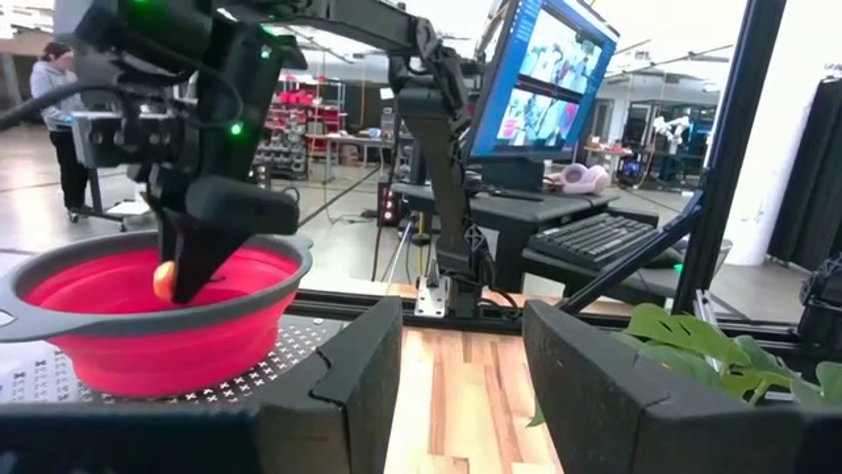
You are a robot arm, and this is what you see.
(1) Is the fruit at 163,279 leftward or rightward of the gripper?
Solution: left
(2) If I want the fingers aimed exactly at the bowl at 145,329, how do I shift them without going forward, in millimetres? Positive means right and up.
Solution: [-171, -76]
(3) How far away from the viewer does the bowl at 145,329 sit, in millimetres?
Solution: 243
(4) Still short of the fruit at 163,279 after the jaws advance 420 mm straight ahead?
Solution: No.
